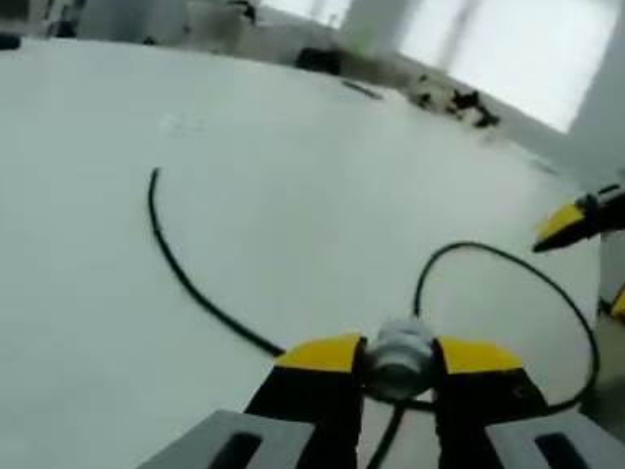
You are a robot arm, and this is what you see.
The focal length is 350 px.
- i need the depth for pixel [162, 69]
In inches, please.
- Maybe 27.0 inches.
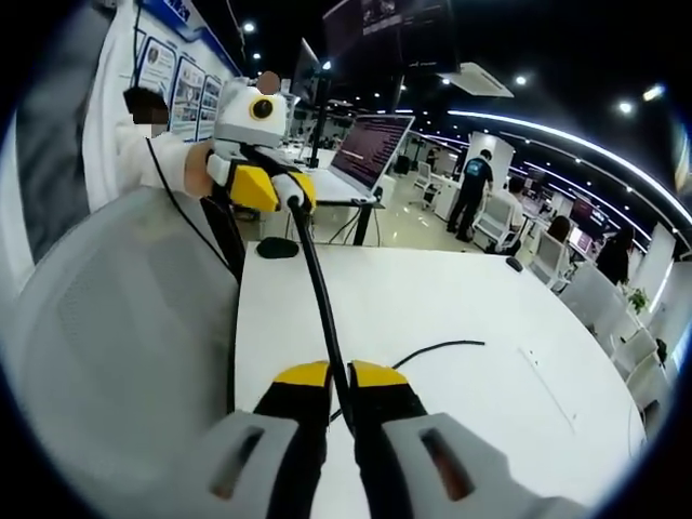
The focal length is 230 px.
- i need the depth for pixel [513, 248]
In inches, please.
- Maybe 93.6 inches.
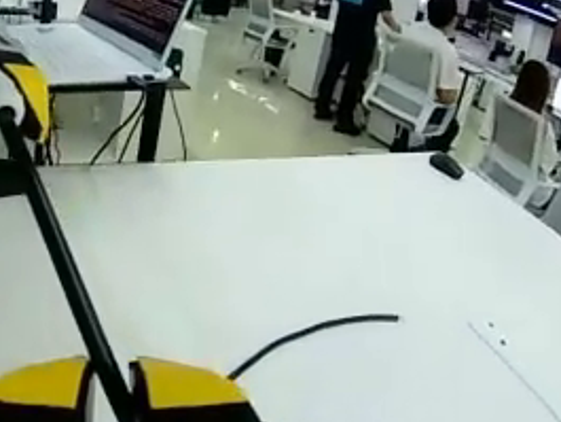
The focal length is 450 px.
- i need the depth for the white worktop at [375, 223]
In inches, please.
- Maybe 28.0 inches.
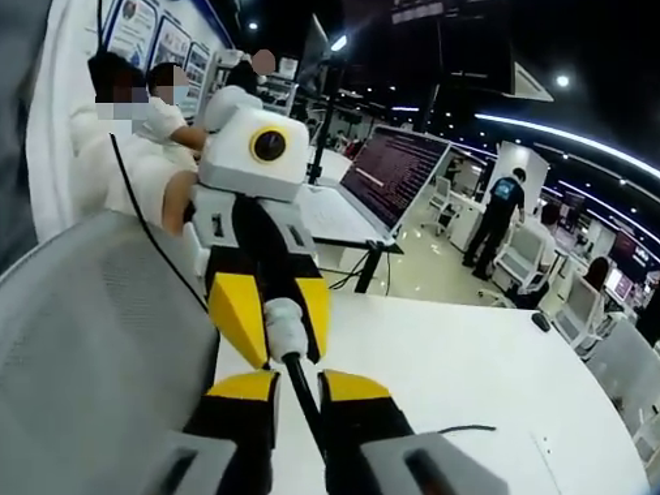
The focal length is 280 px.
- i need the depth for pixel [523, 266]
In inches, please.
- Maybe 84.5 inches.
